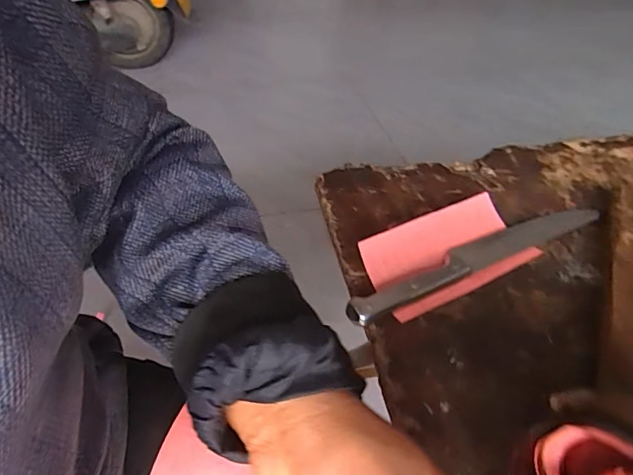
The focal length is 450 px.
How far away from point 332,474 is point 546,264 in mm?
308

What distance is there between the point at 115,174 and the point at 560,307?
1.178 feet

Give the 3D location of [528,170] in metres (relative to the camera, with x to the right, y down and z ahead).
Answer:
(0.234, -0.074, 0.515)

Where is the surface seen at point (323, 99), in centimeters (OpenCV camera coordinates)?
(2.7, -60.5, 198.1)

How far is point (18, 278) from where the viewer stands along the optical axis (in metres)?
0.180

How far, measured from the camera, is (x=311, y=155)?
1672mm

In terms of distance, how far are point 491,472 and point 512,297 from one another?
153 millimetres

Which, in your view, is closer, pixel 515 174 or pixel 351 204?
pixel 351 204

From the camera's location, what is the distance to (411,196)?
0.480 meters

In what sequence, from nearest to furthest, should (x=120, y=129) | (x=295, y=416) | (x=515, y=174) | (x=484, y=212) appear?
(x=295, y=416) → (x=120, y=129) → (x=484, y=212) → (x=515, y=174)

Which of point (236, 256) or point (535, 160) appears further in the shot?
point (535, 160)

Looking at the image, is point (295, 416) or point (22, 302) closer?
point (22, 302)

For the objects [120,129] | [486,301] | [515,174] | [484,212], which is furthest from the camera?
[515,174]

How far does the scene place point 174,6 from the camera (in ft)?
5.677

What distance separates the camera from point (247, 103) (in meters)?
2.012

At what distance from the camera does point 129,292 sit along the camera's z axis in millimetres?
271

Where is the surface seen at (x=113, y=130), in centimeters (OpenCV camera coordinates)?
(-11.6, -6.1, 25.2)

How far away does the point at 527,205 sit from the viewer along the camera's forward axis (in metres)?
0.471

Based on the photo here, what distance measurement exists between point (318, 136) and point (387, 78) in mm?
526

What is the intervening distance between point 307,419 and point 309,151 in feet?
4.971

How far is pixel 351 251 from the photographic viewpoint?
0.415 meters

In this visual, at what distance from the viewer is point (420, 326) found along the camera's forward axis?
1.213 ft
